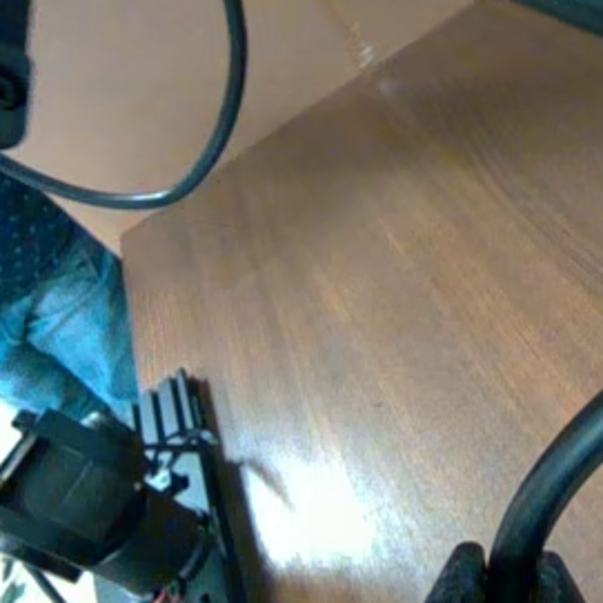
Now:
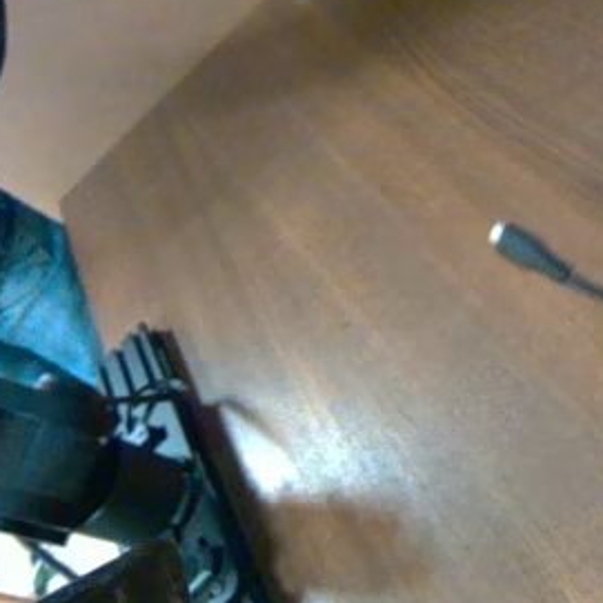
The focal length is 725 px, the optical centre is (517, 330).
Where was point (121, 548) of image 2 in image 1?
[132, 595]
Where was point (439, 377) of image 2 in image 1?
[463, 472]
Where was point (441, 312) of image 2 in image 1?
[474, 409]
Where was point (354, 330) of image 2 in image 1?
[387, 411]
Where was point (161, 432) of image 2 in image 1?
[183, 481]
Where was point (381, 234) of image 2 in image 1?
[427, 322]
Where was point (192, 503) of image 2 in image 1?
[202, 559]
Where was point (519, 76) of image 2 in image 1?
[580, 196]
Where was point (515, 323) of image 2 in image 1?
[544, 432]
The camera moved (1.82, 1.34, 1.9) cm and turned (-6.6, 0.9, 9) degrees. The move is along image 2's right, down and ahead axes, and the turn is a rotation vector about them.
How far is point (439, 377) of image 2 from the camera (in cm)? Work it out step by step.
Match in image 1: (463, 472)
Lens distortion: small
With the camera's turn undone = (463, 472) rotated by (6.6, -0.9, -9) degrees = (469, 395)
Shift in x = 469 - 439 = 30 px
Pixels from centre = 469 - 517 = -48 px
Depth = (focal length × move right - pixels from centre × move ahead) / shift = (725 × 1.82 - (-48) × 1.9) / 30 = (1319.5 - (-91.2)) / 30 = 1410.7 / 30 = 47.0 cm
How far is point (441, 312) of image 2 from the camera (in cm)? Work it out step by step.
Match in image 1: (474, 409)
Lens distortion: small
With the camera's turn undone = (474, 409) rotated by (6.6, -0.9, -9) degrees = (469, 332)
Shift in x = 469 - 441 = 28 px
Pixels from centre = 469 - 517 = -48 px
Depth = (focal length × move right - pixels from centre × move ahead) / shift = (725 × 1.82 - (-48) × 1.9) / 28 = (1319.5 - (-91.2)) / 28 = 1410.7 / 28 = 50.4 cm
